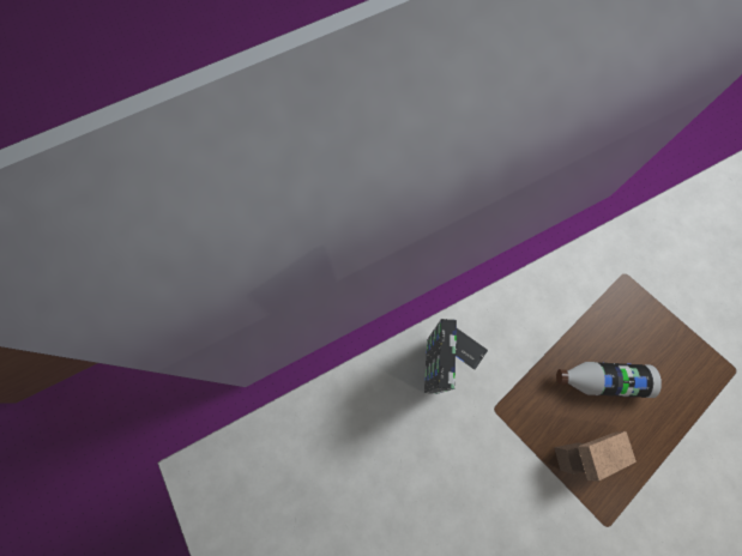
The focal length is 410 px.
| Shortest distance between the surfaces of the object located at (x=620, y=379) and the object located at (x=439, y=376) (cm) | 24 |
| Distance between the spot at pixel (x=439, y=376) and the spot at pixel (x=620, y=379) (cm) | 41 |
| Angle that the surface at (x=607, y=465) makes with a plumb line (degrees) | 54 |
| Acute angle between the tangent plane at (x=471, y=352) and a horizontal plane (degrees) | 0 |
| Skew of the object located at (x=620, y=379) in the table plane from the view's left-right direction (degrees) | 3 |
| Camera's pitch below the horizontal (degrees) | 72 |
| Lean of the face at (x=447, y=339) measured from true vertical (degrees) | 90 |
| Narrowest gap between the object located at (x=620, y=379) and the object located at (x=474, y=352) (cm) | 14 |
